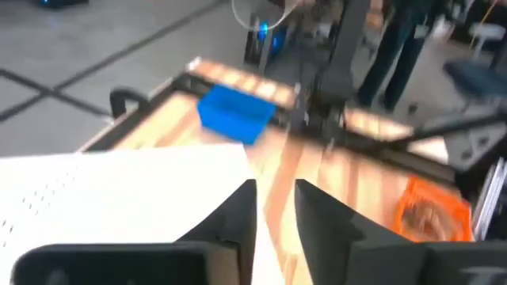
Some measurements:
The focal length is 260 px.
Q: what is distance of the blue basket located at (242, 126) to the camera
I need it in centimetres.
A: About 53.6 cm from the camera.
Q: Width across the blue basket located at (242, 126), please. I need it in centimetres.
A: I'd estimate 16.0 cm.
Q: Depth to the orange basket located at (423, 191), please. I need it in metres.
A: I'd estimate 0.505 m.
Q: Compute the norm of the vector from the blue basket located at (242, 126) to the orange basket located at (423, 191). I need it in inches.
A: My estimate is 15.2 in.
